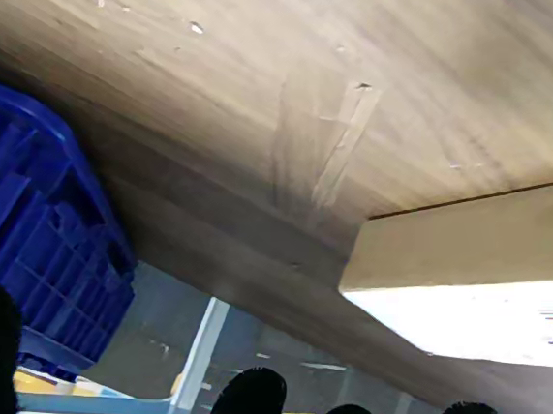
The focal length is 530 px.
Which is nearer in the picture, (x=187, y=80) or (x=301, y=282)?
(x=187, y=80)

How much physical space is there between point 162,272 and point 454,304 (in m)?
0.43

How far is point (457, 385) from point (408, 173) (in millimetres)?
378

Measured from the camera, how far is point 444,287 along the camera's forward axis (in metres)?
0.22

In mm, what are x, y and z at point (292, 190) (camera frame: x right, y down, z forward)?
(9, -9, 299)

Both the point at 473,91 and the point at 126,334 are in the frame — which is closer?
the point at 473,91

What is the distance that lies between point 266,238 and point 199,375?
275 mm

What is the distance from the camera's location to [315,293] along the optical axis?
0.45 meters

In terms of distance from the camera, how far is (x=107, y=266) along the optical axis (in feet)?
1.37

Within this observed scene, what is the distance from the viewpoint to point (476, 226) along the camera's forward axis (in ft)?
0.74

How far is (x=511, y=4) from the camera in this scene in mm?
151

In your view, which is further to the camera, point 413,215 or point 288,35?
point 413,215

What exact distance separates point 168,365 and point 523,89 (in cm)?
49.9

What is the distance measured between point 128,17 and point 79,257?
0.640 feet

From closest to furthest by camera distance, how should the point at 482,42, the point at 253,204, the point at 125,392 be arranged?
the point at 482,42 → the point at 253,204 → the point at 125,392

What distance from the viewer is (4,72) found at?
0.31 meters

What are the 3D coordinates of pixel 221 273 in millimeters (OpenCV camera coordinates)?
(-53, 64, 504)

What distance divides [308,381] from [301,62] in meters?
0.49

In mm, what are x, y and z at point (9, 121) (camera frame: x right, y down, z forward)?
(-148, -46, 303)

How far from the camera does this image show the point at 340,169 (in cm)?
26.1

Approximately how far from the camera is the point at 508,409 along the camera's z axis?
0.54 meters

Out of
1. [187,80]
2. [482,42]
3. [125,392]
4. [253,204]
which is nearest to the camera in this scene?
[482,42]

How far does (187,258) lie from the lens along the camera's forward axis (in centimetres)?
50.8
